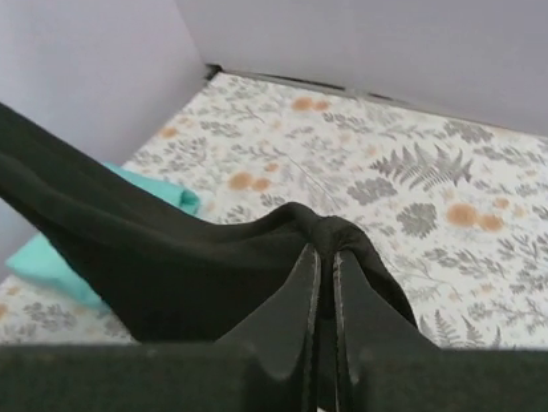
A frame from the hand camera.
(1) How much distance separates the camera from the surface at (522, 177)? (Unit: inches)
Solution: 27.7 inches
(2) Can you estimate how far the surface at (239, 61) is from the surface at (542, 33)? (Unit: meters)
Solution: 0.613 meters
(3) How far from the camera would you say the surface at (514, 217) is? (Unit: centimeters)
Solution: 66.5 centimeters
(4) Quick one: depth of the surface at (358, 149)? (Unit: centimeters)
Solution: 83.2 centimeters
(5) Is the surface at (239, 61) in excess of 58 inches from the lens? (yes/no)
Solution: No
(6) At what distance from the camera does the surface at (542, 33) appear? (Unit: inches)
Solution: 25.6 inches
